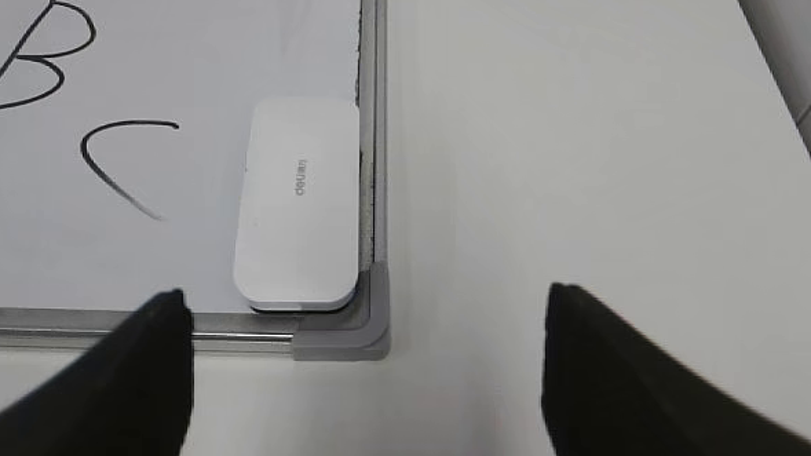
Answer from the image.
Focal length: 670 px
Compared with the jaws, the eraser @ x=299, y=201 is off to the left.
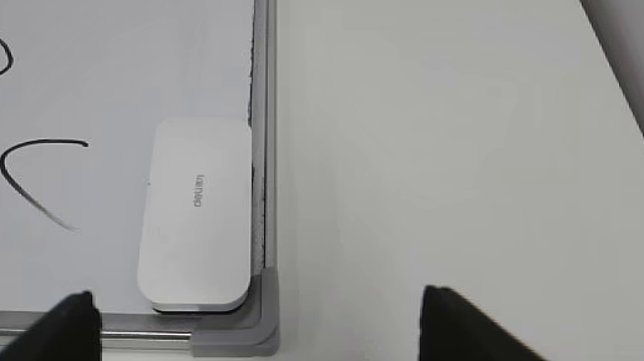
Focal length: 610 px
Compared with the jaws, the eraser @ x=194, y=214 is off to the left.
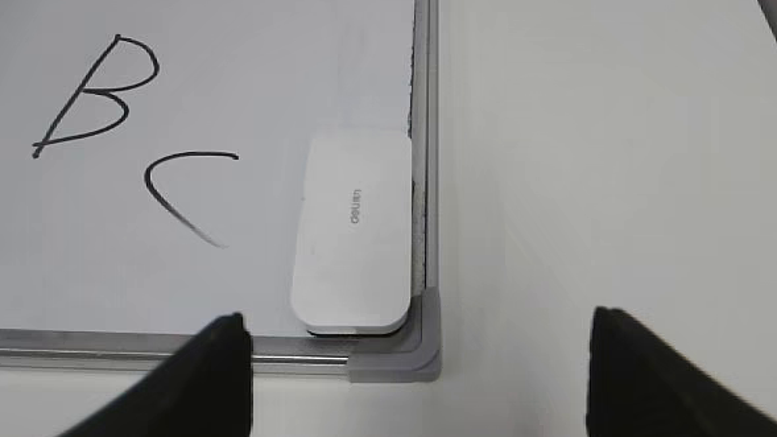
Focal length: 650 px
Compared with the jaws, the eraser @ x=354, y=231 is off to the left.
